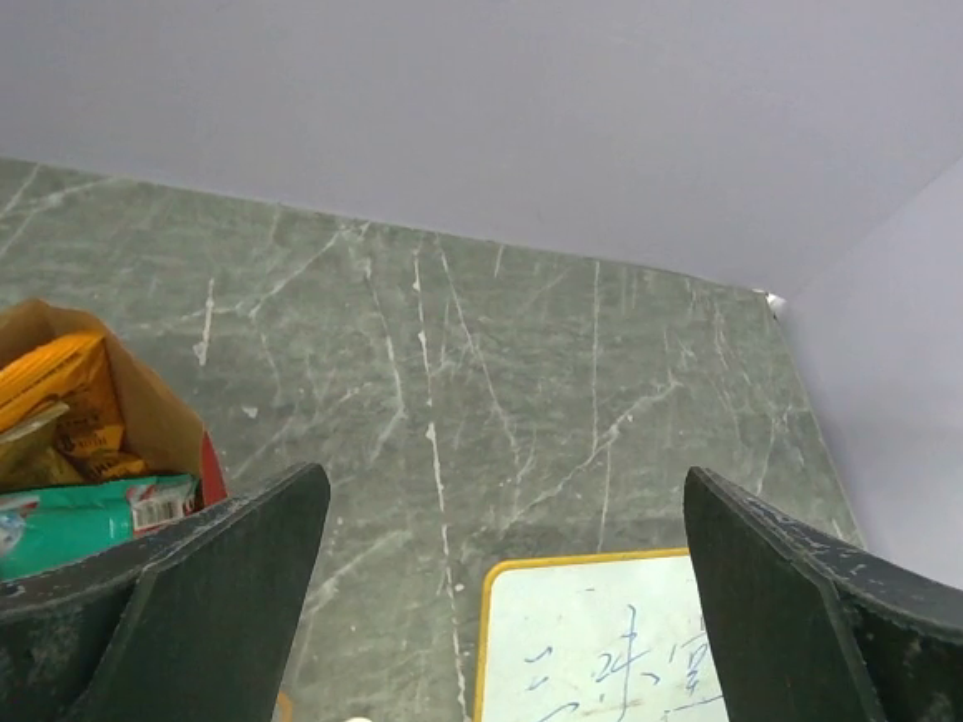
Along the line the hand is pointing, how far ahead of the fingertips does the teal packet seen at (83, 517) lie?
About 11.6 centimeters.

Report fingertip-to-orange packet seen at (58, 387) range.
About 31.9 centimeters.

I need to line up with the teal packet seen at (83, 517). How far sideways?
27.8 centimeters left.

